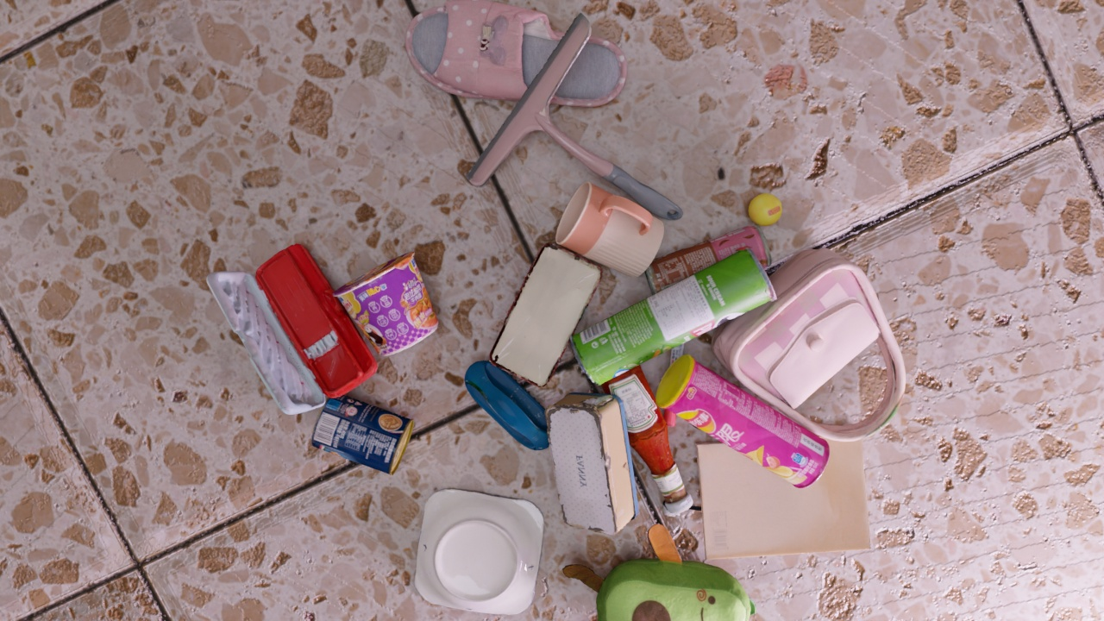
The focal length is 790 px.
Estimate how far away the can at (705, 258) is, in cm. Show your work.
Edges: (644, 273), (766, 245)
Real size across the view ≈ 15.3 cm
Apparent size = √((766 - 644)² + (273 - 245)²) = 125 px
Distance from the camera = focal length · real size / apparent size = 790 · 15.3 / 125 = 96.7 cm
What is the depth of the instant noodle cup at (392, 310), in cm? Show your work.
Edges: (335, 297), (414, 254)
Real size across the view ≈ 11.1 cm
Apparent size = √((414 - 335)² + (297 - 254)²) = 90 px
Distance from the camera = focal length · real size / apparent size = 790 · 11.1 / 90 = 97.4 cm
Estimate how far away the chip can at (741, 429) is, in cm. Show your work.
Edges: (664, 374), (821, 474)
Real size across the view ≈ 22.5 cm
Apparent size = √((821 - 664)² + (474 - 374)²) = 186 px
Distance from the camera = focal length · real size / apparent size = 790 · 22.5 / 186 = 95.6 cm
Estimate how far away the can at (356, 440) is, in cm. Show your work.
Edges: (318, 417), (405, 449)
Real size across the view ≈ 11.7 cm
Apparent size = √((405 - 318)² + (449 - 417)²) = 93 px
Distance from the camera = focal length · real size / apparent size = 790 · 11.7 / 93 = 99.4 cm
